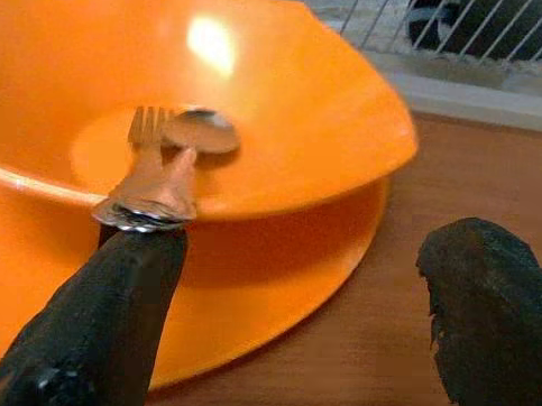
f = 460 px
So how far away from us is pixel (468, 11) in this picture?
about 365 millimeters
Find the difference in distance from the camera, pixel (456, 141) versus pixel (332, 35).
about 71 millimeters
Guess how far pixel (304, 113) is from the lens.
about 233 millimeters
From this vantage point, how far off is pixel (366, 279)?
about 200 millimeters
How far does the camera sit from pixel (159, 317)?
about 86 millimeters
